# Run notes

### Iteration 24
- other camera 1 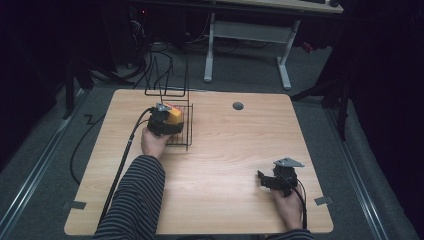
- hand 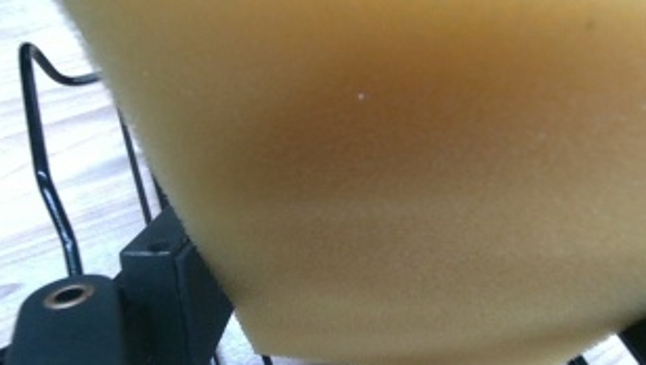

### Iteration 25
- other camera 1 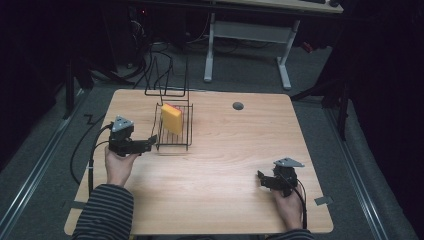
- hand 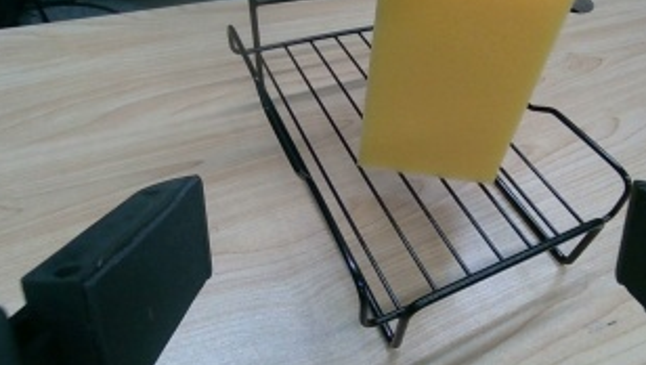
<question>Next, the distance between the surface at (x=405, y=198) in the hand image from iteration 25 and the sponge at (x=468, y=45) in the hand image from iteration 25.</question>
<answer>0.114 m</answer>
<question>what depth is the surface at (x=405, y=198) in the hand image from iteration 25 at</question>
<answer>0.264 m</answer>
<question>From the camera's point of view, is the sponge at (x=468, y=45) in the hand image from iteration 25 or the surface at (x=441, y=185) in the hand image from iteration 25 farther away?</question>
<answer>The surface at (x=441, y=185) in the hand image from iteration 25</answer>
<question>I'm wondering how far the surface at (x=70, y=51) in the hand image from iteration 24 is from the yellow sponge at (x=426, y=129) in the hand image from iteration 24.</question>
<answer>0.237 m</answer>
